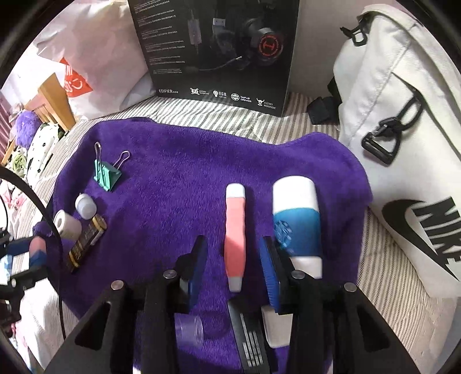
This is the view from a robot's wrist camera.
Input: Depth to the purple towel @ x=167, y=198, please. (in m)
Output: Approximately 0.162 m
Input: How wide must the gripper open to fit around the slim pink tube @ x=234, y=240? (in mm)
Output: Approximately 15 mm
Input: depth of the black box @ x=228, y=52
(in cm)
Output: Approximately 15.2 cm
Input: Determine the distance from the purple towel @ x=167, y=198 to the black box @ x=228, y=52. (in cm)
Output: Approximately 17.4 cm
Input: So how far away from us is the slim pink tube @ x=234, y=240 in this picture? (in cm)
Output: Approximately 13.1 cm
